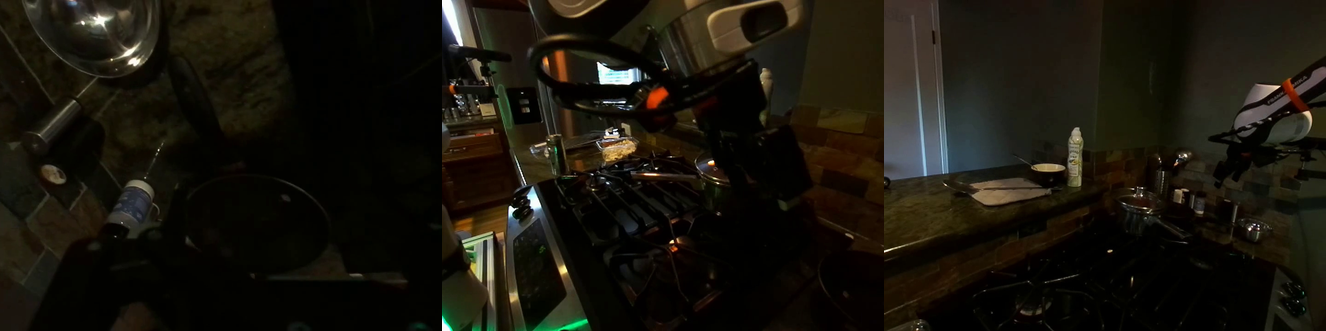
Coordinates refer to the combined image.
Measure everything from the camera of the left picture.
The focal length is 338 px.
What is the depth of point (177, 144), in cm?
44.3
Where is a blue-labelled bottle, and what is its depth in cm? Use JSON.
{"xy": [132, 203], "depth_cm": 45.6}
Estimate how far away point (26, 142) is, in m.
0.36
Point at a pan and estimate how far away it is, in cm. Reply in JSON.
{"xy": [261, 225], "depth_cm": 50.4}
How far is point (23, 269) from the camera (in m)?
0.34
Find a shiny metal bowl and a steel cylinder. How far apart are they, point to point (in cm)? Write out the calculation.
Shiny metal bowl: at (100, 36), depth ~ 31.9 cm
Steel cylinder: at (53, 127), depth ~ 38.4 cm
Difference across the image ~ 10.7 cm
Depth difference = 38.4 - 31.9 = 6.5 cm
Total distance = sqrt(difference across the image**2 + depth difference**2) = sqrt(10.7**2 + 6.5**2) = 12.5 cm
